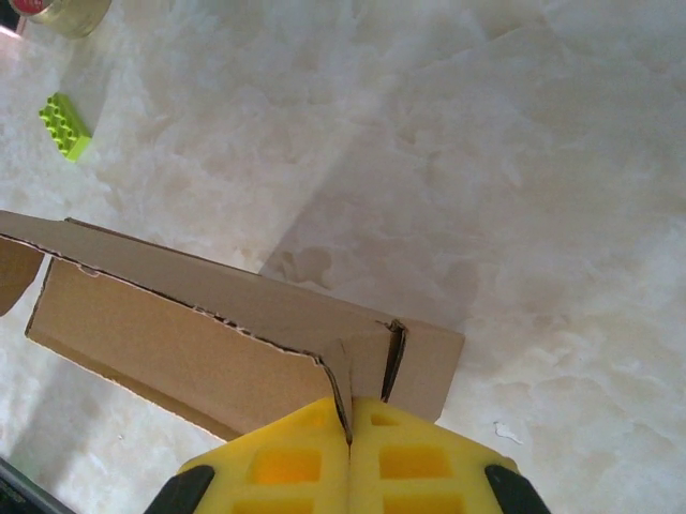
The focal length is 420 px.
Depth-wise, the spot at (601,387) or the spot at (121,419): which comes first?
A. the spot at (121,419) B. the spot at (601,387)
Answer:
B.
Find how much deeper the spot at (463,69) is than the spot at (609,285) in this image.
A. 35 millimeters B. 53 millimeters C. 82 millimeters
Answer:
A.
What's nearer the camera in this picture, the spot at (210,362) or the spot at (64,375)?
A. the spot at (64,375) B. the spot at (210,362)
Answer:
B.
